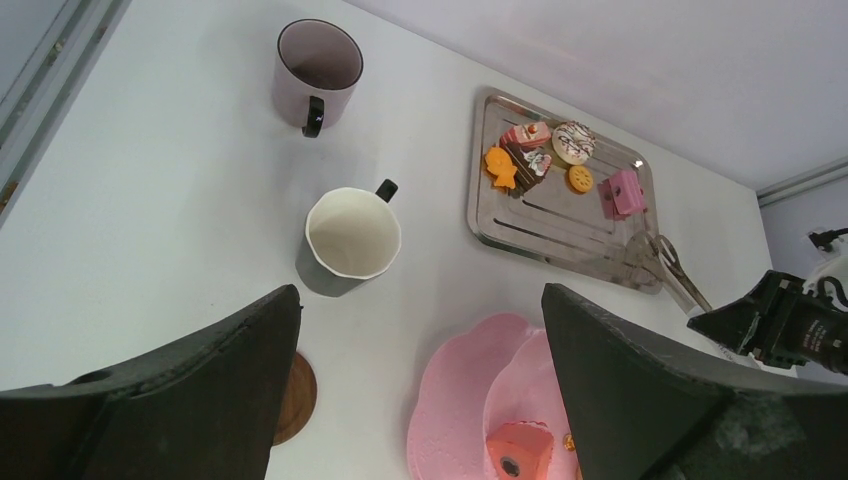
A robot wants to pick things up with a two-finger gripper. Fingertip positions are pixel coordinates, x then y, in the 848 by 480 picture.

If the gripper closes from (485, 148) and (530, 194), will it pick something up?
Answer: Yes

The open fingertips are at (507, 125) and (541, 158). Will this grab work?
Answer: Yes

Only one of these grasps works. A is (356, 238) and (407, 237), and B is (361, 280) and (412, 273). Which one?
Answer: A

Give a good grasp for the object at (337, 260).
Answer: [[294, 240], [363, 291]]

